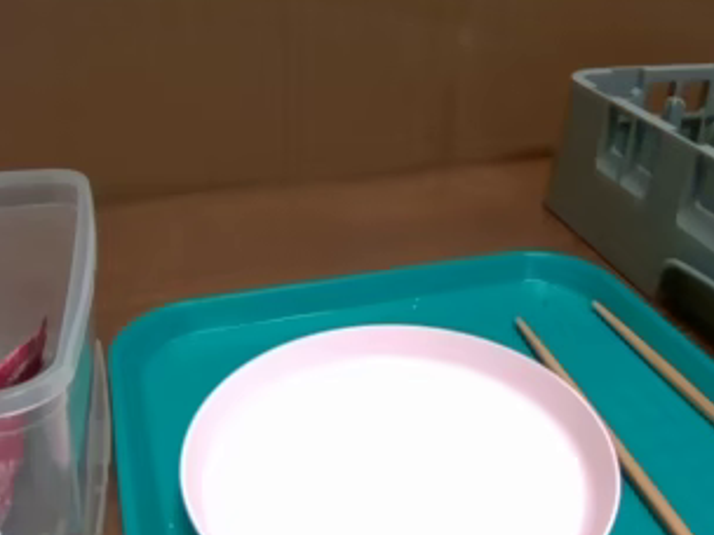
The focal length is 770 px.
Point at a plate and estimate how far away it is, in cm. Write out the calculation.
Location: (402, 470)
Edge pixels: (182, 483), (618, 483)
Apparent size = 618 - 182 = 436 px
Real size ≈ 18.3 cm
Depth = focal length × real size / apparent size = 770 × 18.3 / 436 = 32.3 cm
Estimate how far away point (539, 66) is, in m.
0.645
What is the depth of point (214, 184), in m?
0.609
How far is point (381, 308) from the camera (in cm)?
46.4
